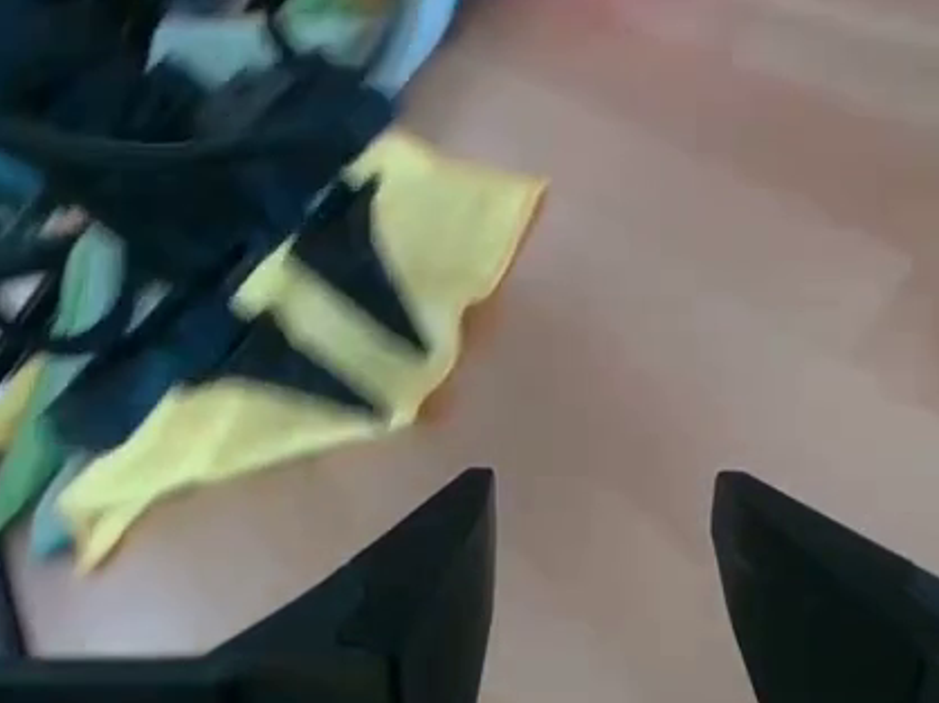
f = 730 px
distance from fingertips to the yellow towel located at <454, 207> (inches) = 12.8
